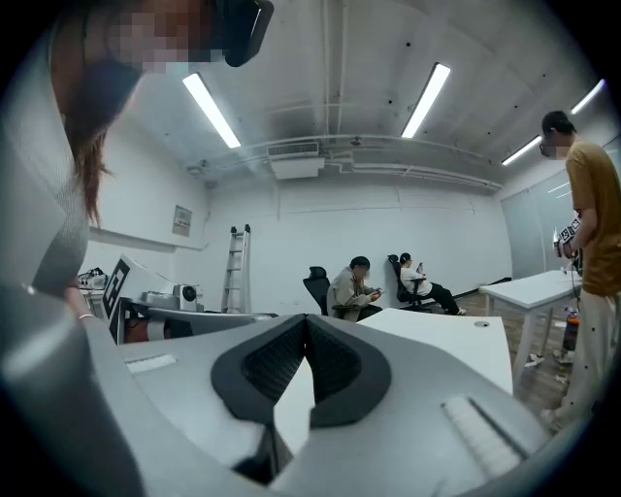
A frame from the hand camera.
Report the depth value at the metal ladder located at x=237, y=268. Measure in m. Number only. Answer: 2.52
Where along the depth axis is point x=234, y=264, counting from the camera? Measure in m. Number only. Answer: 2.60
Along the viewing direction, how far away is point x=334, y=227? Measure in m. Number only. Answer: 2.61
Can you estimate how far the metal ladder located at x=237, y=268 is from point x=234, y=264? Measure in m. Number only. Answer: 0.14
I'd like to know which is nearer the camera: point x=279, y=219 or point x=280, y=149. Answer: point x=280, y=149
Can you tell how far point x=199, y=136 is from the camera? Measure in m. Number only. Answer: 1.76
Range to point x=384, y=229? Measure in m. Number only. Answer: 2.52
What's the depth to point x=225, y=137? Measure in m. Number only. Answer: 1.52
